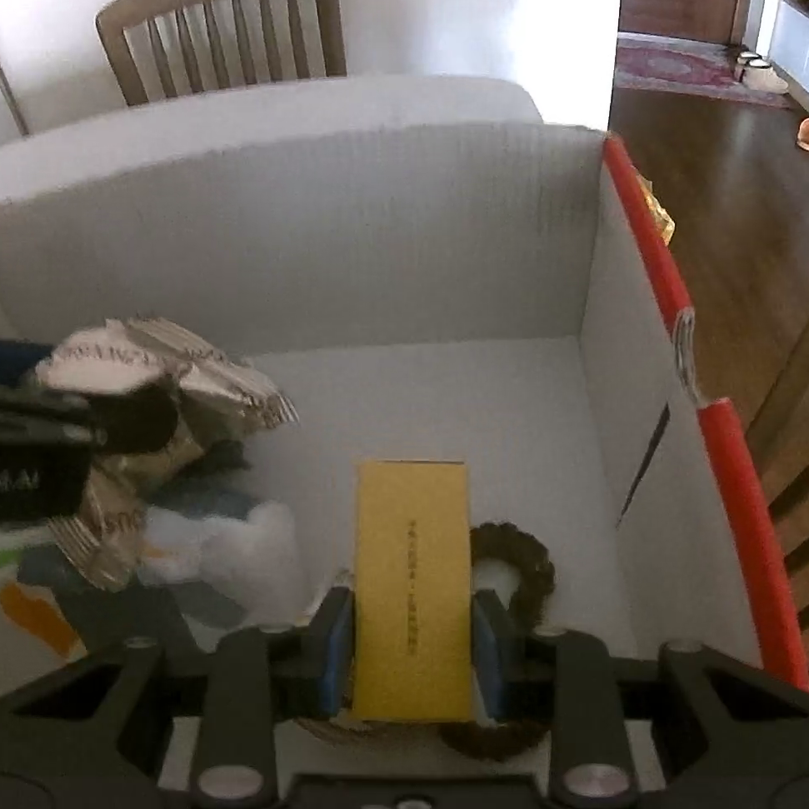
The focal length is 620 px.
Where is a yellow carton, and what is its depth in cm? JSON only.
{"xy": [412, 573], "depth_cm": 14.3}
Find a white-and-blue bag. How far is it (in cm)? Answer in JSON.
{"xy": [220, 556], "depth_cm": 17.0}
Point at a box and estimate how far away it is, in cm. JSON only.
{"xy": [296, 240], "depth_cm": 23.5}
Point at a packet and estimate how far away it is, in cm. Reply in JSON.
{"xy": [163, 381], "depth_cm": 18.1}
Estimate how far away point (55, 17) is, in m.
0.856
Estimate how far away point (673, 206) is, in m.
1.550
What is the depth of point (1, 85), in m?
0.937
